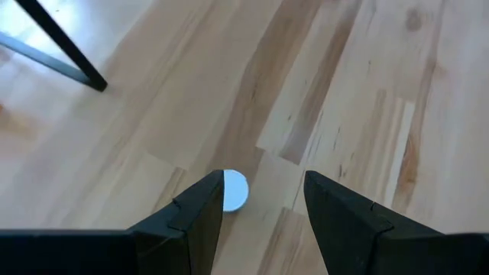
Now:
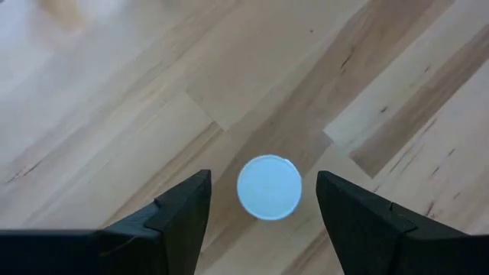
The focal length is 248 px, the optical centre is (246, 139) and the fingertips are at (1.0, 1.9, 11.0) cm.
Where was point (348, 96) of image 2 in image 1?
[264, 115]
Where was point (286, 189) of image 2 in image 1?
[239, 191]
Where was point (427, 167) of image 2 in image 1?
[329, 144]
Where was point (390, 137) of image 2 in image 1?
[300, 134]
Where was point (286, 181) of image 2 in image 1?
[238, 187]
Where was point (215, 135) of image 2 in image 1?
[181, 175]
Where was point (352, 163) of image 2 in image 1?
[282, 160]
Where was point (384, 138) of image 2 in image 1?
[296, 135]
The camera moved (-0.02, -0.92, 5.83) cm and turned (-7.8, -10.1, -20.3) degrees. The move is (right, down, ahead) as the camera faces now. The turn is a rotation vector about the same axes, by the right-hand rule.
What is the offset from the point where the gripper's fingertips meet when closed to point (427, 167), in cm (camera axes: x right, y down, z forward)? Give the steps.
Match in image 1: (329, 144)
Lens distortion: small
Corrected for the turn = (329, 144) rotated by (7.8, 10.1, 20.3) degrees = (379, 149)
Disparity in x = 379 - 427 = -48 px
Pixels from centre = 379 - 246 = 133 px
Depth = (focal length * move right - pixels from centre * move ahead) / disparity = (248 * (-0.02) - 133 * 5.83) / (-48) = (-4.96 - 775.39) / (-48) = -780.35 / (-48) = 16.3 cm
Right of the camera ~ 12.1 cm
Down from the camera ~ 1.9 cm
From the fingertips = (right, down, depth) - fingertips = (12.1, 1.9, 16.3) - (1.0, 1.9, 11.0) = (11.1, 0.0, 5.3) cm
Would the fingertips close on that exact spot? no
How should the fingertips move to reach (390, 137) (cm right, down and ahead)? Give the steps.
Match in image 1: (300, 134)
Lens distortion: small
Corrected for the turn = (300, 134) rotated by (7.8, 10.1, 20.3) degrees = (352, 128)
Disparity in x = 352 - 390 = -38 px
Pixels from centre = 352 - 246 = 106 px
Depth = (focal length * move right - pixels from centre * move ahead) / disparity = (248 * (-0.02) - 106 * 5.83) / (-38) = (-4.96 - 617.98) / (-38) = -622.94 / (-38) = 16.4 cm
Right of the camera = (x - centre x) * depth / focal length = (390 - 246) * 16.4 / 248 = 9.5 cm
Down from the camera = (y - centre y) * depth / focal length = (137 - 139) * 16.4 / 248 = -0.1 cm
From the fingertips = (right, down, depth) - fingertips = (9.5, -0.1, 16.4) - (1.0, 1.9, 11.0) = (8.5, -2.0, 5.4) cm
Would the fingertips close on that exact spot? no
